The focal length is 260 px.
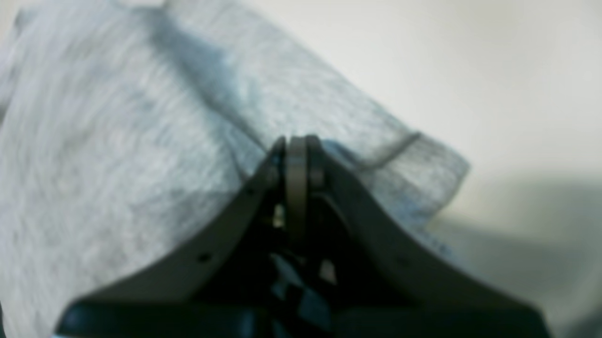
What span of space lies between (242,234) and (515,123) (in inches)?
4.67

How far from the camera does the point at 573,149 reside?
0.338 ft

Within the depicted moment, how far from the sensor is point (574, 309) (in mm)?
103

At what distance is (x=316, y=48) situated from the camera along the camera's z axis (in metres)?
0.127

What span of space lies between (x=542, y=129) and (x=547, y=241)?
0.047m

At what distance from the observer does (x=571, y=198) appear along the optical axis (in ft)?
0.338

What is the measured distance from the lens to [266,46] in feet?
0.442

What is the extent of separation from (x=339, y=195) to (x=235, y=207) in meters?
0.033

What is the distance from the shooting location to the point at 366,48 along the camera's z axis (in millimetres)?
121

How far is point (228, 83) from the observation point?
142 millimetres

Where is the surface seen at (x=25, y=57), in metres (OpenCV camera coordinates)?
(-0.184, -0.074, 0.168)

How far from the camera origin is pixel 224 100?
14.3cm

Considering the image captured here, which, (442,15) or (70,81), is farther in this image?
(70,81)

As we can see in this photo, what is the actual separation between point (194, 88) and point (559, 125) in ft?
0.567

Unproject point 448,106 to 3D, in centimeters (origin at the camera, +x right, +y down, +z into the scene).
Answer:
(6.5, -2.8, 11.3)

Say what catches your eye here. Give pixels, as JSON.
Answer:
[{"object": "t-shirt", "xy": [117, 141]}]

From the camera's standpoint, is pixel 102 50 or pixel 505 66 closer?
pixel 505 66

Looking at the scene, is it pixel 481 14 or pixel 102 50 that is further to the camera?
pixel 102 50
